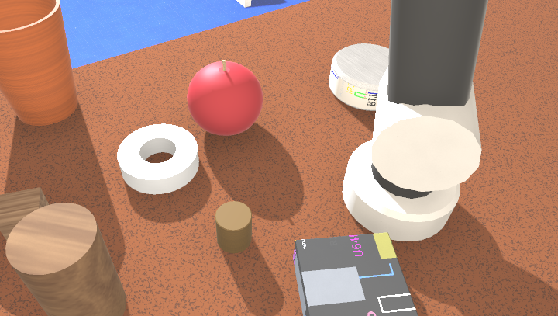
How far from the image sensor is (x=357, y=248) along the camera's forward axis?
327 mm

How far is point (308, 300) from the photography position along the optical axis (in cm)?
29.7

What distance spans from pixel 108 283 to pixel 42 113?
22.5cm

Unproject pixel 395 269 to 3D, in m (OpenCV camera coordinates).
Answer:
(0.083, 0.079, 0.316)

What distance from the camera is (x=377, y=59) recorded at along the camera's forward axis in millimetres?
485

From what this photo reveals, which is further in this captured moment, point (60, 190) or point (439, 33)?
point (60, 190)

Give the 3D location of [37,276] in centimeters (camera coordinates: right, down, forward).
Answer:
(-12.7, 6.2, 23.3)

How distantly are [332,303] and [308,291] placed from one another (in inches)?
0.71

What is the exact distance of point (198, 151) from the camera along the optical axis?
0.422 m

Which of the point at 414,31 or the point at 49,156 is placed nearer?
the point at 414,31

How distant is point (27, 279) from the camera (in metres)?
0.238

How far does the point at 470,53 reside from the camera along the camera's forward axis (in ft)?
0.870

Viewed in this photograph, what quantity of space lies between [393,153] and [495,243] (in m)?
0.139

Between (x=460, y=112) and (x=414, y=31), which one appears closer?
(x=414, y=31)

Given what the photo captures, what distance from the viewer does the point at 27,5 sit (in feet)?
1.356

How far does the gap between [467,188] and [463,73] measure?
16.9cm

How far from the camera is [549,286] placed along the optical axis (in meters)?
0.344

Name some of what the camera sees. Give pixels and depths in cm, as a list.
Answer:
- cylinder [68, 269]: 23.8 cm
- can [359, 74]: 46.3 cm
- cup [23, 50]: 36.7 cm
